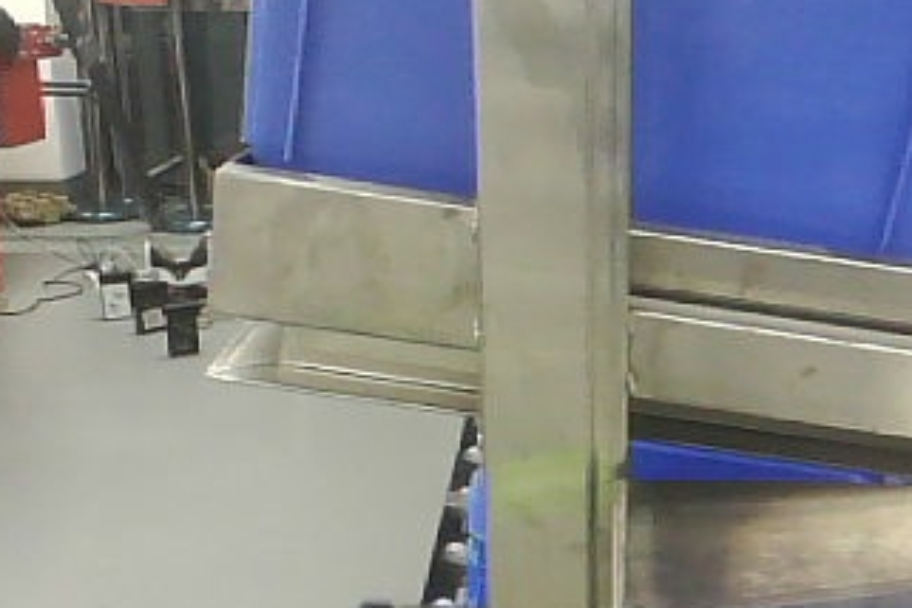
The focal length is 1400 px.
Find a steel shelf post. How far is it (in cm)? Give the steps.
Position in the image: (552, 186)
Edges: (478, 242), (629, 242)
Apparent size = 629 - 478 = 151 px
Physical size ≈ 6.6 cm
Depth = focal length × physical size / apparent size = 1400 × 6.6 / 151 = 61.2 cm
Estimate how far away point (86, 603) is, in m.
2.12
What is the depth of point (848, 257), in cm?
66.1
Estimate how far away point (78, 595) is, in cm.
214.4
